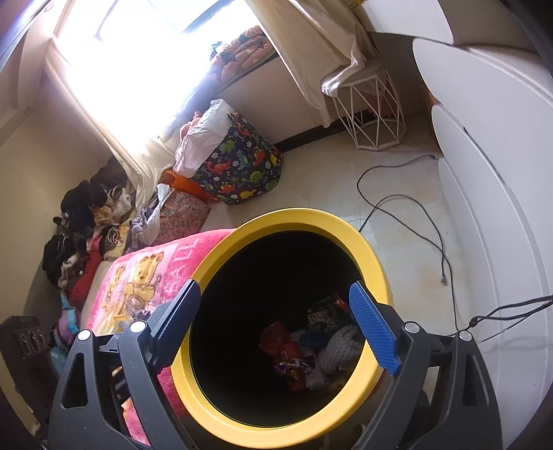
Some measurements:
Question: How far from the camera would you say the surface at 259,104 is? Use centimetres. No need to be exact. Don't use digits.
Answer: One hundred twenty-three centimetres.

Question: which of the surface at 257,255 and the surface at 221,385 does the camera see from farther away
Answer: The surface at 257,255.

Question: Who's farther from the camera here, the surface at 280,129 or the surface at 343,96?
Answer: The surface at 280,129.

Question: Depth of the surface at 197,54 from the viewer? Use centimetres. No need to be exact. Don't use digits.
Answer: One hundred thirty-one centimetres.

Question: distance from the surface at 197,54 to the surface at 259,104? Use centimetres. No need to be exact. Don't use digits.
Answer: Ninety-two centimetres.

